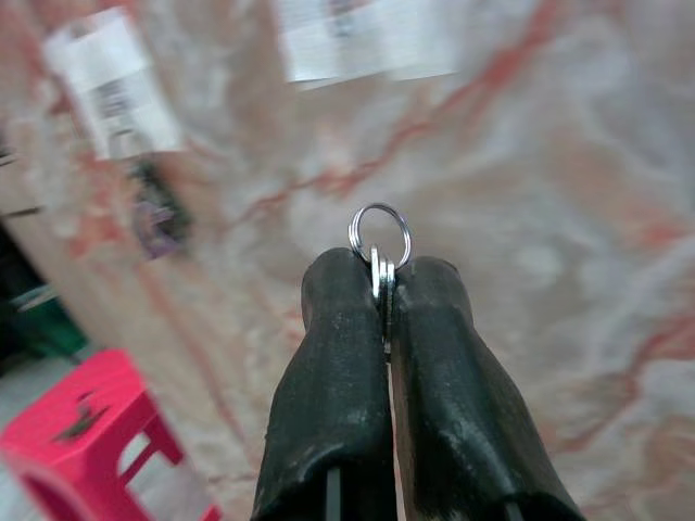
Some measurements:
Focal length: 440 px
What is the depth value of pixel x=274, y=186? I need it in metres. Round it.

About 0.29 metres.

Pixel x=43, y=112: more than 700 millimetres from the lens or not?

No

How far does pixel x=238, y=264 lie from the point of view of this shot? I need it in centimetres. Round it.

Its depth is about 35 centimetres.

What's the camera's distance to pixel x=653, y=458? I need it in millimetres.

Depth: 264 millimetres.

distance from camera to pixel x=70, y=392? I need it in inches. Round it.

34 inches or so.

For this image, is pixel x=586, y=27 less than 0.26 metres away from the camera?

Yes

